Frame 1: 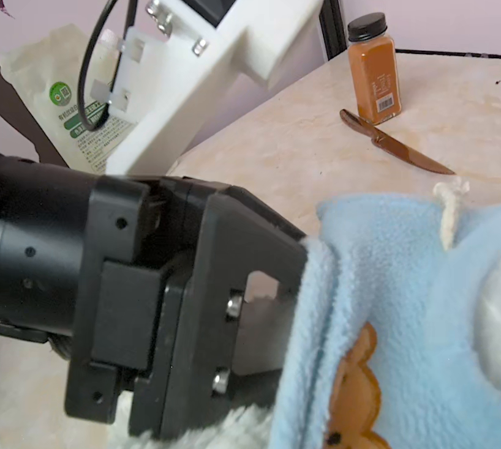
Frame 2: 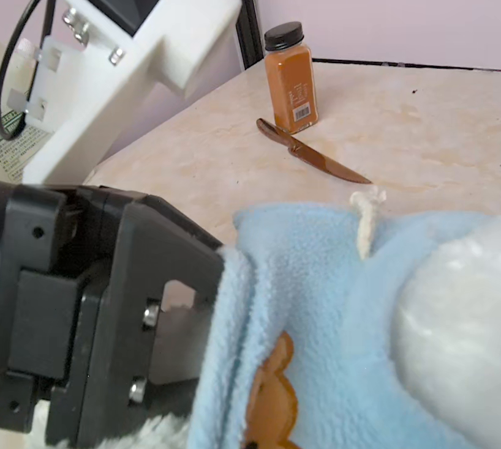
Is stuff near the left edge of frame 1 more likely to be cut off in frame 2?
yes
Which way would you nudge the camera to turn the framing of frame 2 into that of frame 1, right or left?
left
